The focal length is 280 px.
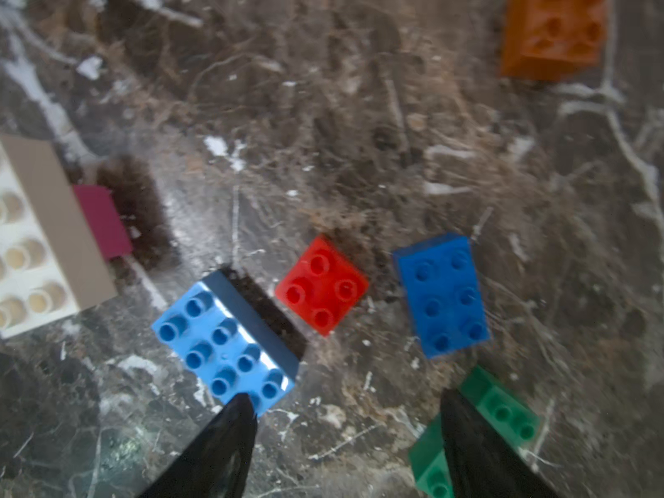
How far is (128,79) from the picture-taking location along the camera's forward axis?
13.4 cm

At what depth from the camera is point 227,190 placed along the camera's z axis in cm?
14.0

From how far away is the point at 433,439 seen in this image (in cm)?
14.9

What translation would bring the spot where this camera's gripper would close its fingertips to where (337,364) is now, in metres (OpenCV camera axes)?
(-0.002, 0.009, 0.058)

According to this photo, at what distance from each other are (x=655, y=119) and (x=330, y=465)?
243 millimetres

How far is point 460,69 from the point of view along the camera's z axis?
0.129 m

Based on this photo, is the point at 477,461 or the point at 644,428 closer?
the point at 477,461

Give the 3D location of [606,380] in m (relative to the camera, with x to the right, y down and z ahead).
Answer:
(0.157, 0.070, 0.151)

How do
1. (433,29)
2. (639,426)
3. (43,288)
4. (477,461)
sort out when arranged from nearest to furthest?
(477,461) → (43,288) → (433,29) → (639,426)

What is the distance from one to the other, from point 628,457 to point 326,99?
0.848 feet

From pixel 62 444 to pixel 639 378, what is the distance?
1.074 ft

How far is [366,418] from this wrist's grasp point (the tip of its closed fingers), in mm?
74

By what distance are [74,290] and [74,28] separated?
110mm

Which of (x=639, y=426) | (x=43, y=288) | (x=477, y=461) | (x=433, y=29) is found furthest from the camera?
(x=639, y=426)

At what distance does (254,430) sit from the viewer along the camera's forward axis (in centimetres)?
10.1

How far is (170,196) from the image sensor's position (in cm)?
14.1

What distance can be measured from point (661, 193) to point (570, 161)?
5.3cm

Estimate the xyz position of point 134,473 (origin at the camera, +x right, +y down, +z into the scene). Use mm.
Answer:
(-112, 119, 165)

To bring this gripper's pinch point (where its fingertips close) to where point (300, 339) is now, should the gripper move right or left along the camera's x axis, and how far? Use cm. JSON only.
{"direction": "left", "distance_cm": 2.2}

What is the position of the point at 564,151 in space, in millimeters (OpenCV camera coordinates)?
(117, -46, 133)

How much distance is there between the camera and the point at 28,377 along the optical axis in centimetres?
15.7

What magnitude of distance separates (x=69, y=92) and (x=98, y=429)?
0.162m

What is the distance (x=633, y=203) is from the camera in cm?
13.6

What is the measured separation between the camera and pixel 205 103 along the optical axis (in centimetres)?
13.4

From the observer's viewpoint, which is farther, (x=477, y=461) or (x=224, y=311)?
(x=224, y=311)

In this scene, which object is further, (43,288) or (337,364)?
(337,364)

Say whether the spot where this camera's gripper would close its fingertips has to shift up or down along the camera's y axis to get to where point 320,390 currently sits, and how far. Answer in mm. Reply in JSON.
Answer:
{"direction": "down", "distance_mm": 22}
